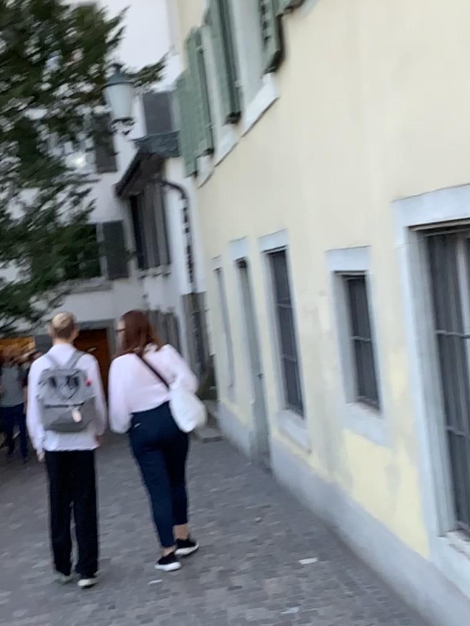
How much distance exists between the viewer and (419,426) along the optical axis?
4485 mm

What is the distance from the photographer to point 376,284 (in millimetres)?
4975

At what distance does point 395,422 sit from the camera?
4.86 metres

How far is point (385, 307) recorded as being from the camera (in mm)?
4842

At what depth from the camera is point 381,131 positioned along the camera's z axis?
177 inches

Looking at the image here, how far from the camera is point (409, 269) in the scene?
4.46 meters
